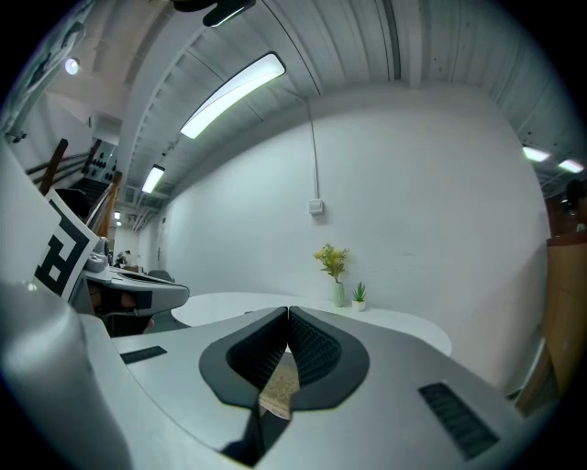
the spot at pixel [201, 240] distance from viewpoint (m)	1.387
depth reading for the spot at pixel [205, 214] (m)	1.392
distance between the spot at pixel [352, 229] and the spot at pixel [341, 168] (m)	0.388
